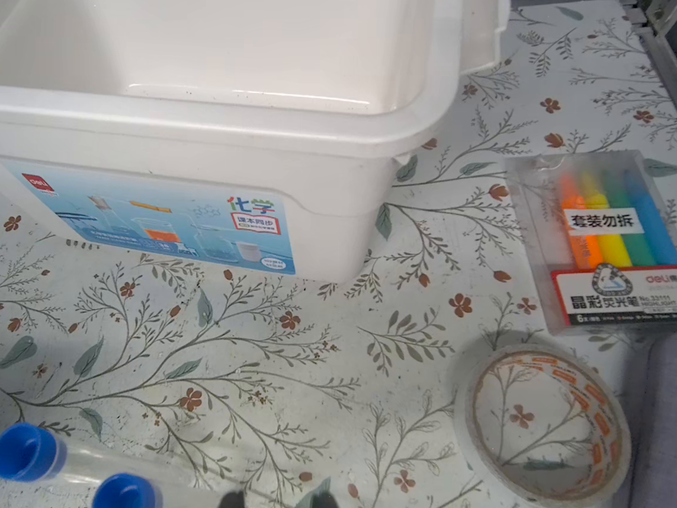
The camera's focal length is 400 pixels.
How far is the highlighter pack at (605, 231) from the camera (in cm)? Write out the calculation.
Physical size ≈ 13.1 cm
Opposite edges: (583, 153), (631, 323)
Size in the image = √((631 − 583)² + (323 − 153)²) = 177 px
Distance from the camera = focal length × physical size / size in the image = 400 × 13.1 / 177 = 29.6 cm
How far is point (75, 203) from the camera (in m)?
0.273
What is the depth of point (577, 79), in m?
0.372
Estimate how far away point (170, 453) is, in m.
0.275
